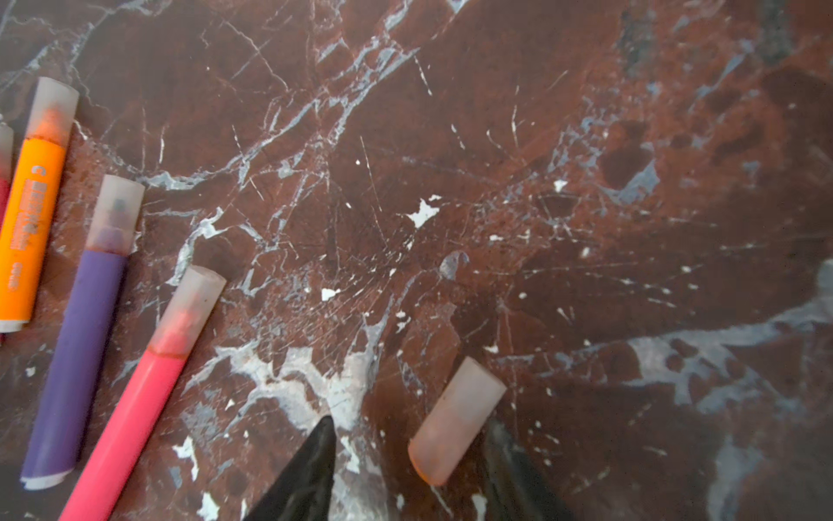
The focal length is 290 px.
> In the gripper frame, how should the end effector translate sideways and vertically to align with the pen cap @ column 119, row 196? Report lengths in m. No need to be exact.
0.14 metres left; 0.05 metres up
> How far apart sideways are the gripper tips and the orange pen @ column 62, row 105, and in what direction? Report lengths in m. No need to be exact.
0.20 metres left
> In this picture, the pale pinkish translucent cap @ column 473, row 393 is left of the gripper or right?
right
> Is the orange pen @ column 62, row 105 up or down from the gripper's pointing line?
up
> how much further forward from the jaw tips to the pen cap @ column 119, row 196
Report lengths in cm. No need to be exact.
roughly 8 centimetres
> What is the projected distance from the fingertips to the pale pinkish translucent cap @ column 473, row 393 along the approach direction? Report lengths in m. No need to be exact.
roughly 0.01 metres
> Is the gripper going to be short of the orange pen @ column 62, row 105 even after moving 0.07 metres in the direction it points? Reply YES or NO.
YES
